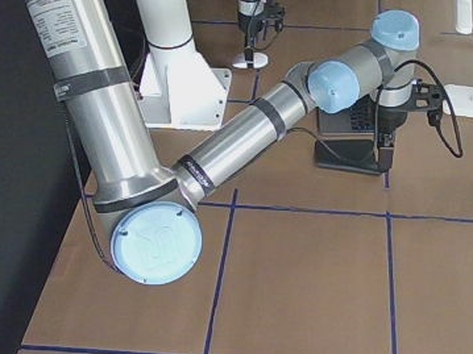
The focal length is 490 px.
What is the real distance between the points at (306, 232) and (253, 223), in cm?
13.6
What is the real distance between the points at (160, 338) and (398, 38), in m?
0.760
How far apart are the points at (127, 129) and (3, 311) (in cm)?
77.9
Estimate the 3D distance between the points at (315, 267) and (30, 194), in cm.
73.2
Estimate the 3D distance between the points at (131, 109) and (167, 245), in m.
0.180
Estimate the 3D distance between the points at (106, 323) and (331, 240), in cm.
54.9
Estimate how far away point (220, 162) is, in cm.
81.7
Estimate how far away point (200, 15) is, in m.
1.746
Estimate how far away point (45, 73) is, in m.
0.589
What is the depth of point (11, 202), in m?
1.129
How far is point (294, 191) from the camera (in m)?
1.282
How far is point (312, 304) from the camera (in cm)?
109.3
